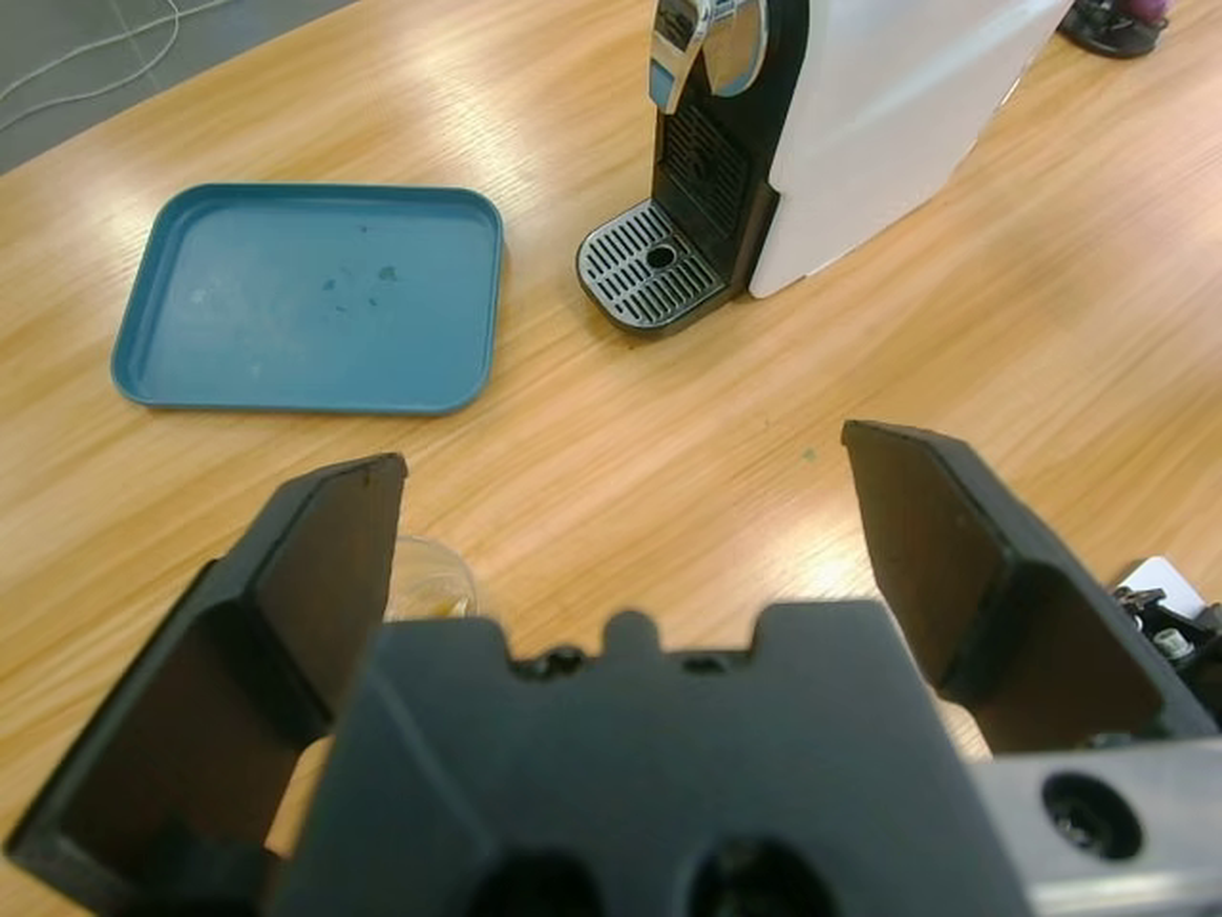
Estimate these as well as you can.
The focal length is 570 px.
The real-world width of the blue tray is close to 24.1 centimetres.
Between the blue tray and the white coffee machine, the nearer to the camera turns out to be the white coffee machine.
